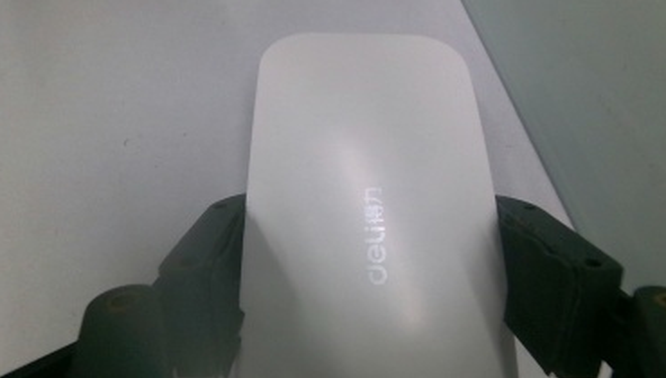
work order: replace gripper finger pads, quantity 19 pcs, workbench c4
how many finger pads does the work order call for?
it calls for 19 pcs.
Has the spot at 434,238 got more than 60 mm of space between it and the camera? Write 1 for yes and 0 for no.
1
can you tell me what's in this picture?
a smooth whitish object with rounded corners and a deli logo sits between two dark gripper fingers over a pale surface.
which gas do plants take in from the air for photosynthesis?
carbon dioxide
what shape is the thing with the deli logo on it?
a rectangle with rounded corners
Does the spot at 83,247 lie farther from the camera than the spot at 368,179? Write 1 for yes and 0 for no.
1
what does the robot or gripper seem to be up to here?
gripping or picking up an object
